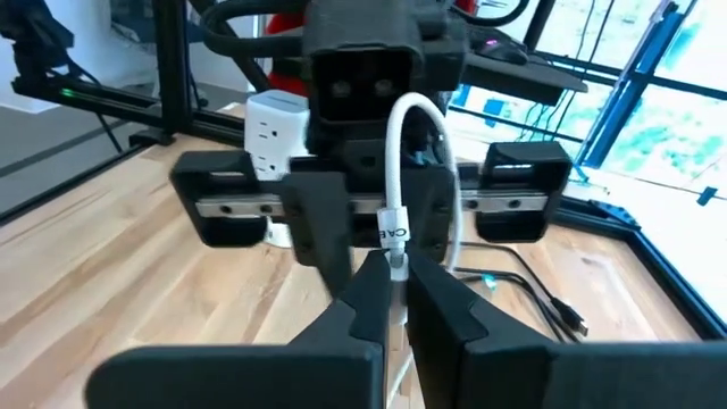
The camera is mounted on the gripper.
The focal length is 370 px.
Moving the plug at 571,317 away from the photo's centre by pushing: which side is the pusher on, left or right?
Answer:
left
Pushing a blind up over this picture from the bottom, which disappears first: the white power strip at 276,115 or the plug at 571,317?
Answer:
the plug
If an object at the centre and the plug at 571,317 were listed from left to right, would the plug at 571,317 be listed after or before the centre object?
Answer:
after
